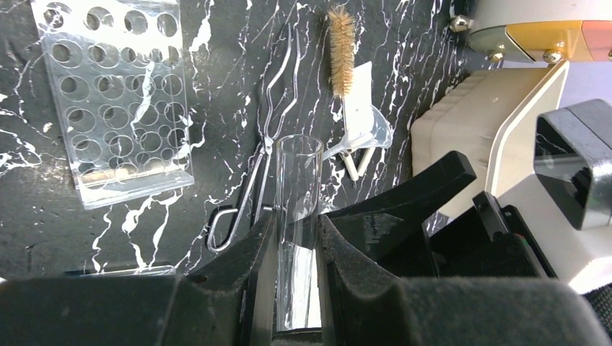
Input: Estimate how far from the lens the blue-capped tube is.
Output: Not in the image.
